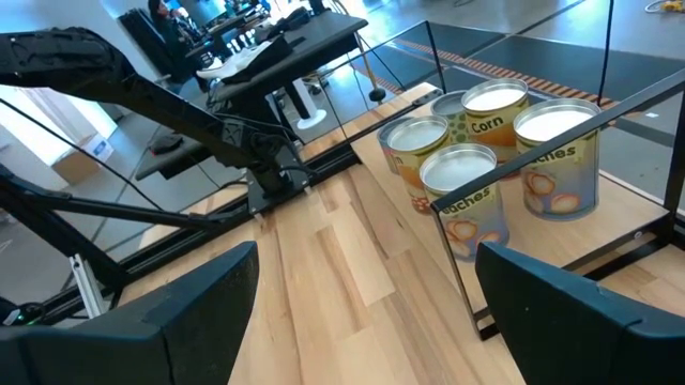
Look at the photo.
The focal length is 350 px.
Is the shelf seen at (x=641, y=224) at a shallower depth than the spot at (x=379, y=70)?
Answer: yes
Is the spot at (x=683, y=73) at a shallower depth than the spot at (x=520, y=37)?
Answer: yes
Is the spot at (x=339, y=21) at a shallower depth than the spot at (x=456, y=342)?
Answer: no
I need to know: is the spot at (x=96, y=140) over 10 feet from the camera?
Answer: yes
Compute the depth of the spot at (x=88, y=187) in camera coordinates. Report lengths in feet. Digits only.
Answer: 13.0
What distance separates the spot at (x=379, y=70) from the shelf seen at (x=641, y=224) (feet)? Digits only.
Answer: 10.8
